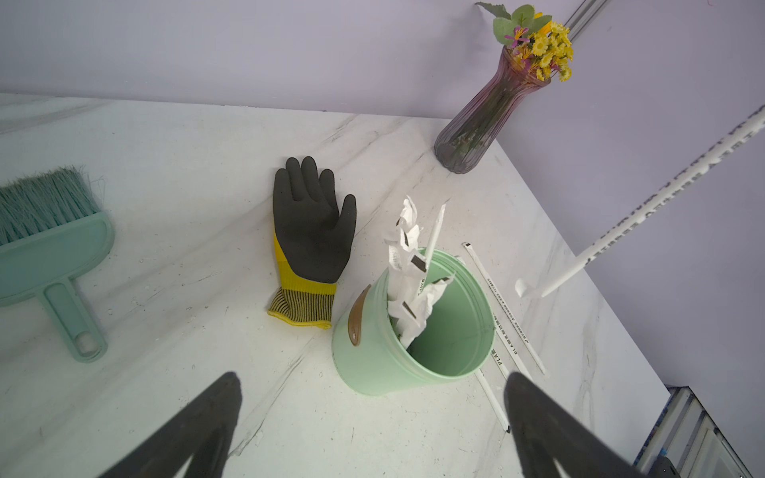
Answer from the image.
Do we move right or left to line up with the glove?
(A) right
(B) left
(B) left
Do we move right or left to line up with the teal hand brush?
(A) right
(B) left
(B) left
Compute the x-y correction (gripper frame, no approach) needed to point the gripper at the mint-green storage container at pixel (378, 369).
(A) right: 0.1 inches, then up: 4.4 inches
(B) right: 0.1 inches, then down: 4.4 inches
(B) right: 0.1 inches, then down: 4.4 inches
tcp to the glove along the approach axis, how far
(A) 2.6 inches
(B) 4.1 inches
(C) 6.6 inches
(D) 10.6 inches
(D) 10.6 inches
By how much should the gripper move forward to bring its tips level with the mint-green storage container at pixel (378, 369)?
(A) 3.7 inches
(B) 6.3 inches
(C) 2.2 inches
(A) 3.7 inches
